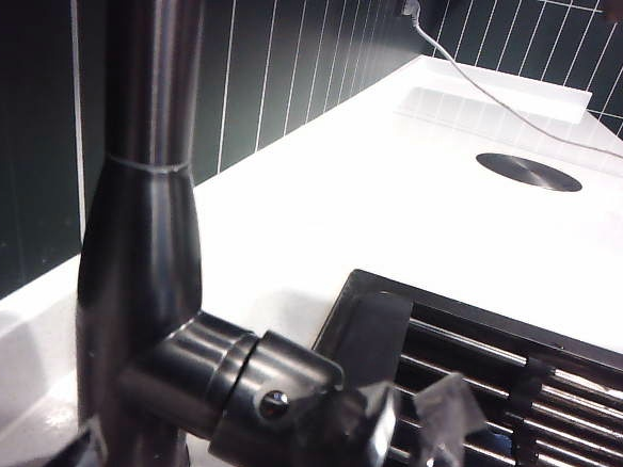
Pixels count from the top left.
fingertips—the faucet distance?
6.9 cm
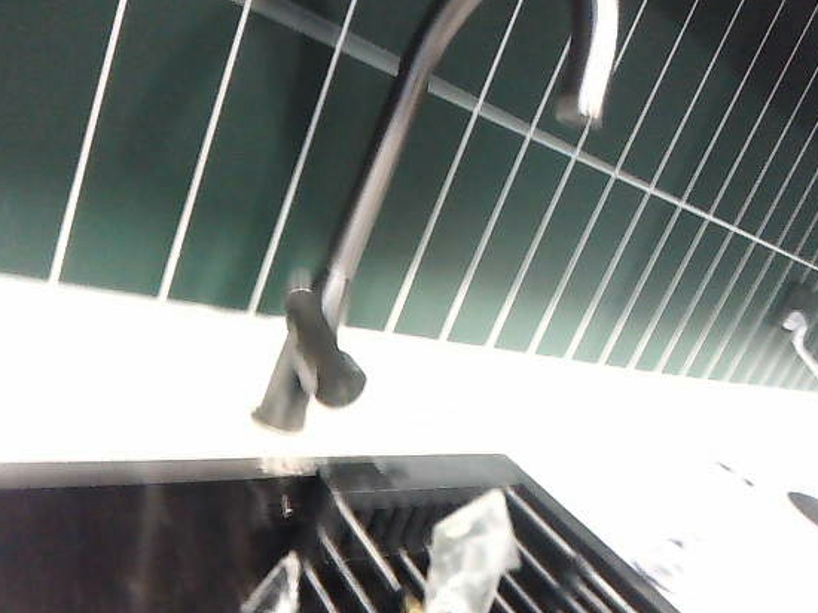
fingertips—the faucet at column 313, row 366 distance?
38.7 cm
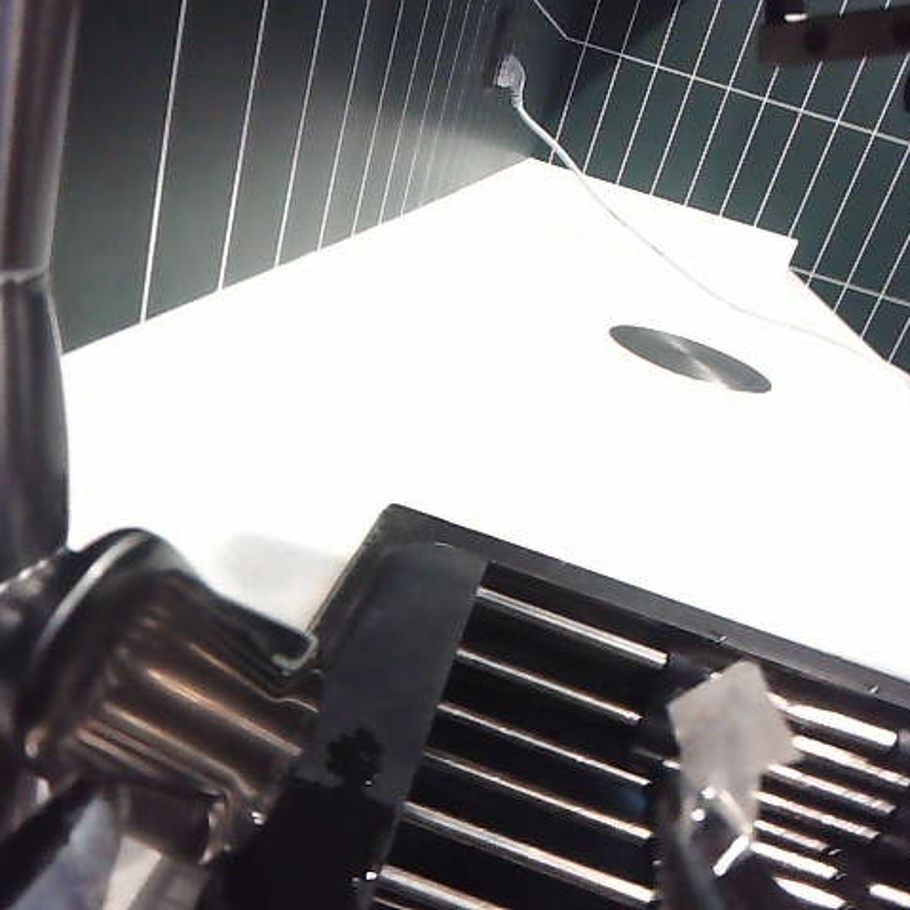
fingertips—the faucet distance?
8.5 cm
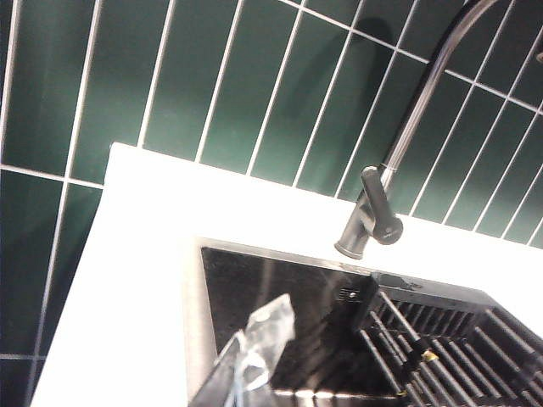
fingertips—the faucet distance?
42.3 cm
